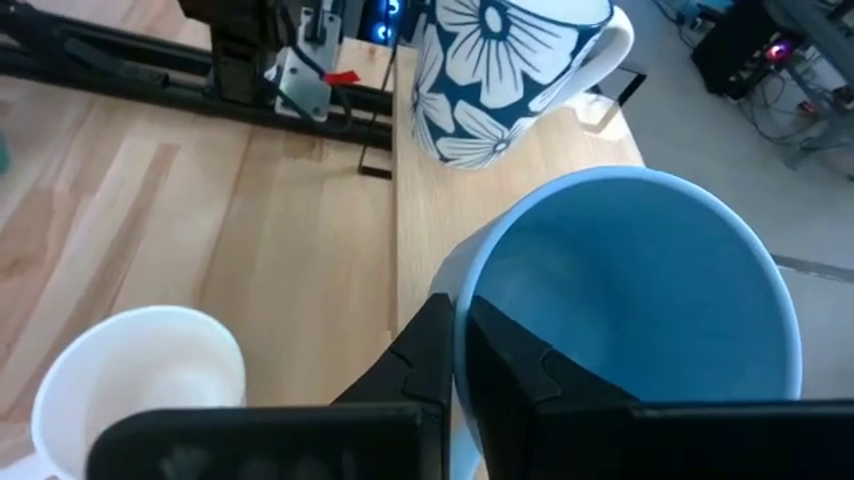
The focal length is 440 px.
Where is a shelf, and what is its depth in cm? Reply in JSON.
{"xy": [535, 147], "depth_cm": 30.3}
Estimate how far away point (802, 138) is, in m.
2.811
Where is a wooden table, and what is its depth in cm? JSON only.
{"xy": [200, 200], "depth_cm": 36.9}
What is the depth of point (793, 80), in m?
3.058
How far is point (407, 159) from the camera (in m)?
0.259
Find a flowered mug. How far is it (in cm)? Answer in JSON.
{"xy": [501, 67], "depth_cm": 19.9}
